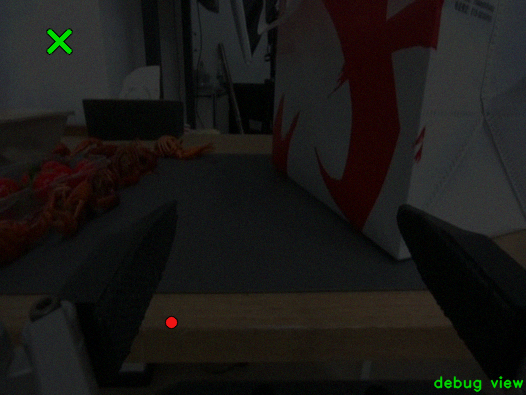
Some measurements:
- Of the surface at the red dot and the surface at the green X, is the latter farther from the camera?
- Yep
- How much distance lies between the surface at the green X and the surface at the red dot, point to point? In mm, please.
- 805 millimeters
